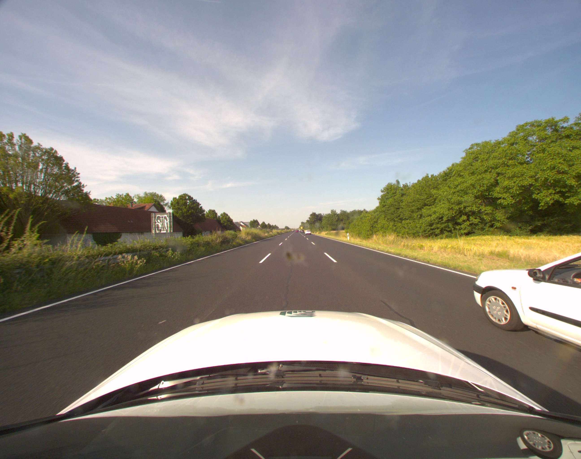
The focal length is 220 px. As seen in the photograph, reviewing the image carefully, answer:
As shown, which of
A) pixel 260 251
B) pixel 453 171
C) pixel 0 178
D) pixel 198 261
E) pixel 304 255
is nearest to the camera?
pixel 198 261

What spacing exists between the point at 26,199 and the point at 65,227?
6904 mm

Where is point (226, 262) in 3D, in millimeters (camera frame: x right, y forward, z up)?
(-3376, 10736, -1654)

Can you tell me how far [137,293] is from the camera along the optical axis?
5461 mm

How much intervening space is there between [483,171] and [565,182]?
23.2ft

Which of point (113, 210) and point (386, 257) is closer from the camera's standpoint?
point (386, 257)

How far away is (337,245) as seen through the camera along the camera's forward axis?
67.7 feet

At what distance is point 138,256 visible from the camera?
9.14m

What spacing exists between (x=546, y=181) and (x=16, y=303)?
99.6ft

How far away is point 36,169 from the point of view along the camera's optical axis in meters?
19.2

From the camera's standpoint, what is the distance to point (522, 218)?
73.3ft

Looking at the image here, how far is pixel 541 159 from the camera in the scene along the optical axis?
17.0 meters

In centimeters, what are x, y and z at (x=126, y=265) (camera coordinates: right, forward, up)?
(-588, 763, -130)

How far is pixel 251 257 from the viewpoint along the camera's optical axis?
12370 millimetres

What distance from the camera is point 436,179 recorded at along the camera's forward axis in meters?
31.9

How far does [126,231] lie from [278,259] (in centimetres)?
3220

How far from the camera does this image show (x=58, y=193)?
2169 cm

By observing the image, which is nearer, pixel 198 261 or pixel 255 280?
pixel 255 280

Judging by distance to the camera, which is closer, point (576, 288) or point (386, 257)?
point (576, 288)

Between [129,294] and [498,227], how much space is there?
1240 inches

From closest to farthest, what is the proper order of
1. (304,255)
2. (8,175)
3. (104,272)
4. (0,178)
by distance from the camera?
(104,272) < (304,255) < (0,178) < (8,175)

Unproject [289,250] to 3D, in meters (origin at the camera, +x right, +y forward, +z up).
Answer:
(-0.37, 16.06, -1.62)

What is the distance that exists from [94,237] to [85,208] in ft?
15.7
